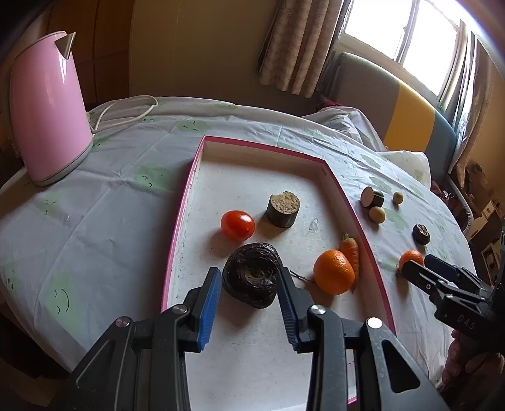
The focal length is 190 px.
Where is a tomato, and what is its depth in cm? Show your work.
Location: (237, 224)
Opposite edges: (221, 217), (252, 233)
Apparent size = √((252 - 221)² + (233 - 217)²) = 35 px
Actual size ≈ 3.0 cm
Distance from the camera = focal length × actual size / apparent size = 190 × 3.0 / 35 = 16.3 cm
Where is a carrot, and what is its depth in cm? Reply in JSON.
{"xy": [349, 248], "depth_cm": 18.5}
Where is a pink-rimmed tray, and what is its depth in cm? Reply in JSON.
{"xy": [248, 367], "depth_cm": 11.2}
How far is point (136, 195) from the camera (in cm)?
19.4
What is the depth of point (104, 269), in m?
0.14
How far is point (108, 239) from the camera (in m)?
0.15
